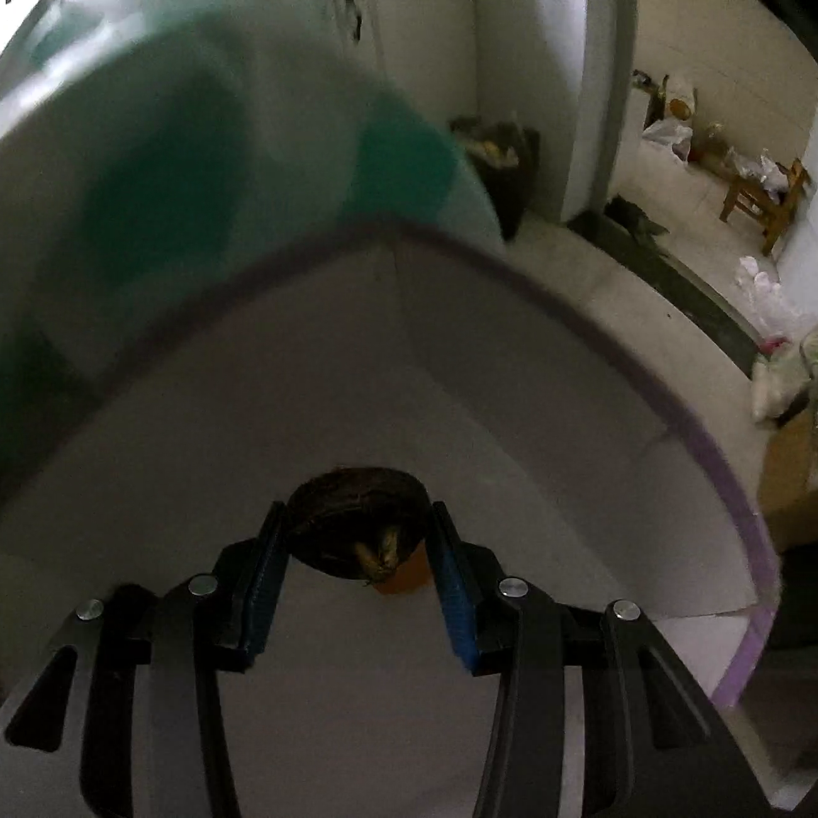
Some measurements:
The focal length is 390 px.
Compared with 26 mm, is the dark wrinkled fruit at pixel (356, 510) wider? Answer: Yes.
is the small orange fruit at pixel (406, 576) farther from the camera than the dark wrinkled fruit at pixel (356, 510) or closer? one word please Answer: Farther.
